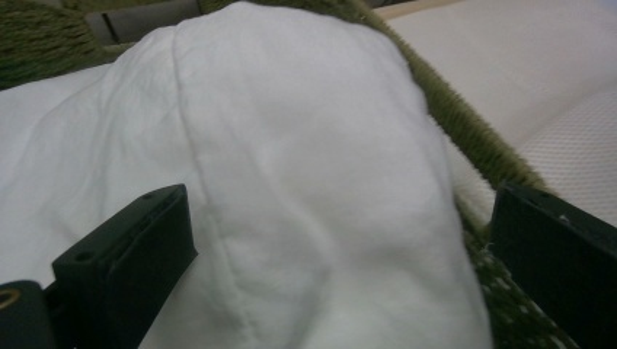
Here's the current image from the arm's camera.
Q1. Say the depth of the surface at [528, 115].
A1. About 0.307 meters from the camera.

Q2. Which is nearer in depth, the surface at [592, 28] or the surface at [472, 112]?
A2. The surface at [472, 112] sits closer.

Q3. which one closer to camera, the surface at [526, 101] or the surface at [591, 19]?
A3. Looks like the surface at [526, 101].

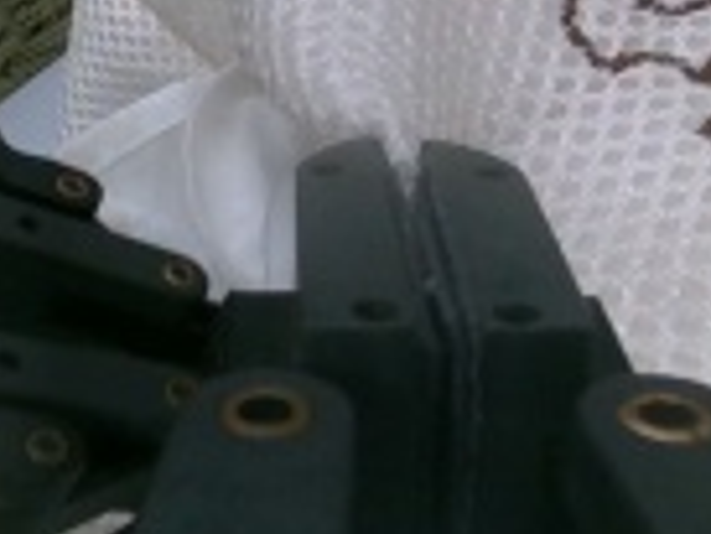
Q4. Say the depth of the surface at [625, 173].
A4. About 0.137 meters from the camera.

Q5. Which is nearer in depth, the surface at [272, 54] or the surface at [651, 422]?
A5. The surface at [651, 422] sits closer.

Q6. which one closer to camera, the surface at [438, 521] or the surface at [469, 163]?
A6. Looks like the surface at [438, 521].

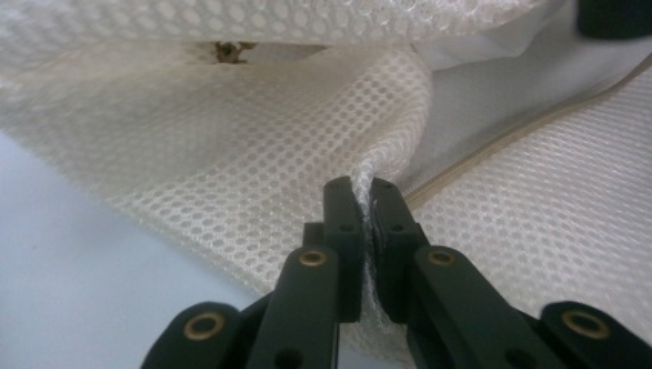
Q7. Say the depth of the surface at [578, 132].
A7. About 0.163 meters from the camera.

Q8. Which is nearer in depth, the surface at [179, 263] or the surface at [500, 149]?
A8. The surface at [179, 263] sits closer.

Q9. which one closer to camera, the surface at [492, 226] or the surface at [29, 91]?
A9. Looks like the surface at [29, 91].

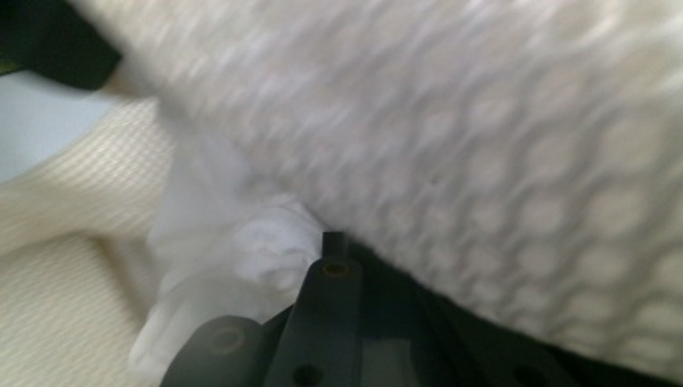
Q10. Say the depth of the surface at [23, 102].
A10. About 0.190 meters from the camera.

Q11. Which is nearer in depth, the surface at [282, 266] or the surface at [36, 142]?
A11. The surface at [282, 266] sits closer.

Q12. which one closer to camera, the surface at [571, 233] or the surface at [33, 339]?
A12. Looks like the surface at [571, 233].

